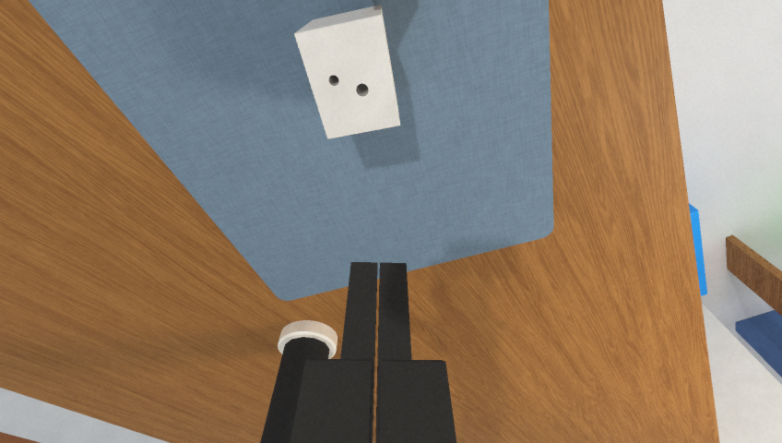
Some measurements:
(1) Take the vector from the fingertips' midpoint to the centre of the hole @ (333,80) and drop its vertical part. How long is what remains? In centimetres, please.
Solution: 5 cm
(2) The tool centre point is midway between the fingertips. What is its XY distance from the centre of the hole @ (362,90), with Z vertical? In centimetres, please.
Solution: 4 cm
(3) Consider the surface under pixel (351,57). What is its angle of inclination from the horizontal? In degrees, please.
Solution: 0 degrees
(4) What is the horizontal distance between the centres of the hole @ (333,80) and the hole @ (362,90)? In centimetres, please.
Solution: 2 cm
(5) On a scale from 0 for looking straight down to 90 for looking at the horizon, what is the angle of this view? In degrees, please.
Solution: 38 degrees
